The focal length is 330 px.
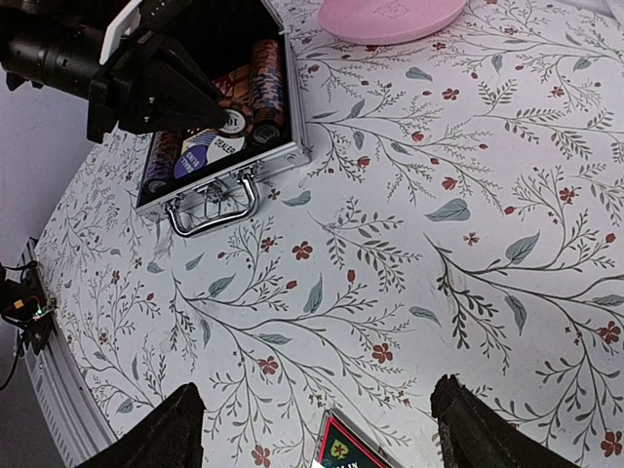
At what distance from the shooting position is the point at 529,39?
266mm

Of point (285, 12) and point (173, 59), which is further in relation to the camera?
point (285, 12)

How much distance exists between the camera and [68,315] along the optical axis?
37.7 cm

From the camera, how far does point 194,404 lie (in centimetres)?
8.8

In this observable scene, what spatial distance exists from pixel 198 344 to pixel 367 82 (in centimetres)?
30.7

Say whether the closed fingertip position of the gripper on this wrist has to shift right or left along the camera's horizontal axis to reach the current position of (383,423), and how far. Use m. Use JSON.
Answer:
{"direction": "right", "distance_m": 0.045}

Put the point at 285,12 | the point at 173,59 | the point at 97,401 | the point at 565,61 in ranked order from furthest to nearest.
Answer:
the point at 285,12 → the point at 97,401 → the point at 565,61 → the point at 173,59

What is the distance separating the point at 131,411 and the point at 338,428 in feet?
0.732

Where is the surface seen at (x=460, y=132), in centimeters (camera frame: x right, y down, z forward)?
(12.6, -8.5, 25.7)

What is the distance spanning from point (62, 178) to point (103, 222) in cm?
31.0

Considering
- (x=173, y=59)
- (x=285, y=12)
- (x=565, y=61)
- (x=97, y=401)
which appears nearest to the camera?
(x=173, y=59)

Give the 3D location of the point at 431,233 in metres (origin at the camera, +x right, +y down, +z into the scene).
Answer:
(0.087, 0.001, 0.234)

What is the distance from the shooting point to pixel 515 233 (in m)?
0.208

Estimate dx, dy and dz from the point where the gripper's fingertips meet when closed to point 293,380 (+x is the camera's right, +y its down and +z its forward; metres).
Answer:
(-0.016, 0.057, 0.135)

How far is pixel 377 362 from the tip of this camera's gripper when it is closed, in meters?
0.131

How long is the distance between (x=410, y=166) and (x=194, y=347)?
0.245 m

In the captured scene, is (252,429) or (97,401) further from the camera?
(97,401)

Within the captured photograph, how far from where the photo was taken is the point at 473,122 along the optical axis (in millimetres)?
256

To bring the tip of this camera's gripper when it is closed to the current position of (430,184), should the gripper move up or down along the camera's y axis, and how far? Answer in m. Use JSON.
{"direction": "up", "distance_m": 0.089}

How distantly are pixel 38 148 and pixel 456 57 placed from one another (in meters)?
0.754

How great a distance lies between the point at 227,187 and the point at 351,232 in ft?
0.456

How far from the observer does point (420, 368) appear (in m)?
0.199

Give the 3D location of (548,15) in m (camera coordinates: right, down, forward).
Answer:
(0.281, -0.259, 0.269)

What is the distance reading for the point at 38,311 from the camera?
1.265ft

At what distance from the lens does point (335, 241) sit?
0.263 metres

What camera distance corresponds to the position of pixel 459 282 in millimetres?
211

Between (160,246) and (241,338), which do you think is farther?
(160,246)
